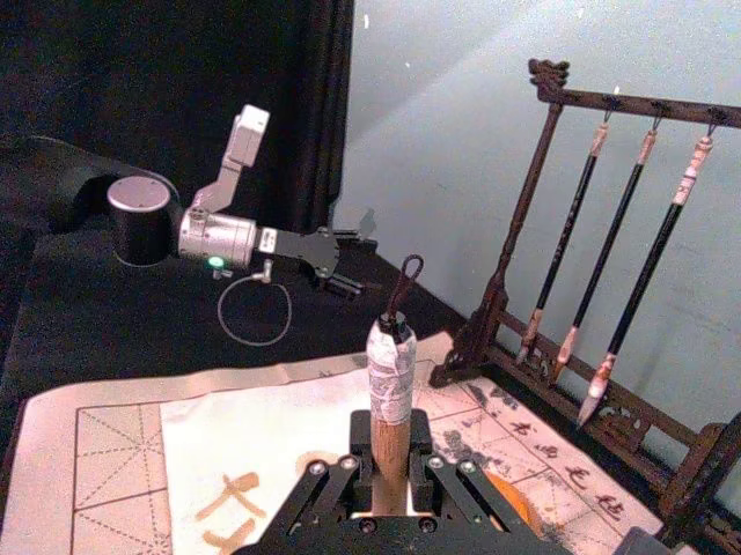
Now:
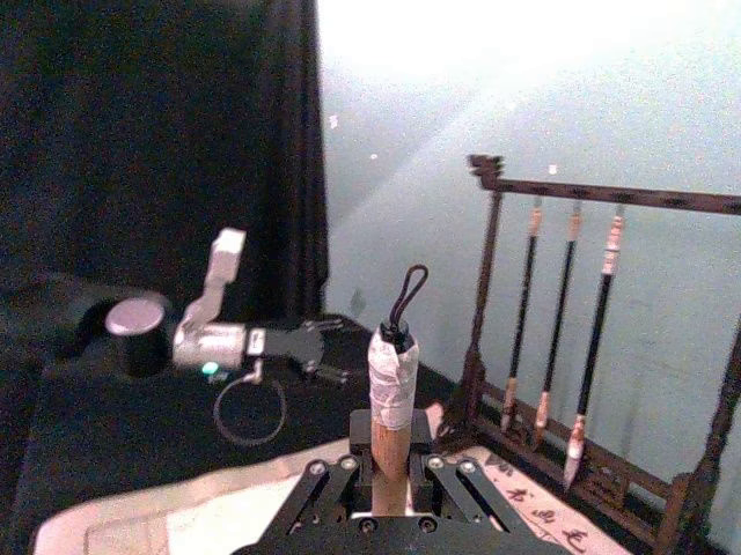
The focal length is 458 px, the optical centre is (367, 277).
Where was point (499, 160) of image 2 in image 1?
[566, 66]
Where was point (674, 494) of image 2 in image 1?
[700, 444]
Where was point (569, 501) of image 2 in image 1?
[577, 441]
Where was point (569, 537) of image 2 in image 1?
[571, 473]
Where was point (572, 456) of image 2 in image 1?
[593, 395]
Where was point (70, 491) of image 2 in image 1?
[61, 369]
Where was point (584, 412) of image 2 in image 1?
[615, 351]
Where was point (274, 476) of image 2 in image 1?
[275, 382]
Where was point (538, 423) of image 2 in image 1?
[560, 359]
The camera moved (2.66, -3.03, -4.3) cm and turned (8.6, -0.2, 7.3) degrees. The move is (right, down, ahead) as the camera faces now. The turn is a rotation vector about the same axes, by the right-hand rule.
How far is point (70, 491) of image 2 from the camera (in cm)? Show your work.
In image 1: (61, 369)
Lens distortion: small
With the camera's turn undone = (61, 369) rotated by (-8.6, 0.2, -7.3) degrees = (67, 484)
Disparity in y = 484 − 491 = -7 px, too small to triangulate
Depth ≈ 49.1 cm
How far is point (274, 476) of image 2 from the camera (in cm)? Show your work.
In image 1: (275, 382)
Lens distortion: small
With the camera's turn undone = (275, 382) rotated by (-8.6, 0.2, -7.3) degrees = (291, 469)
Disparity in x = 291 − 274 = 17 px
Pixels from centre = 291 − 367 = -76 px
Depth = (focal length × move right − pixels from centre × move ahead) ÷ disparity = (458 × 2.66 − (-76) × (-4.3)) ÷ 17 = (1218.28 − 326.8) ÷ 17 = 891.48 ÷ 17 = 52.4 cm
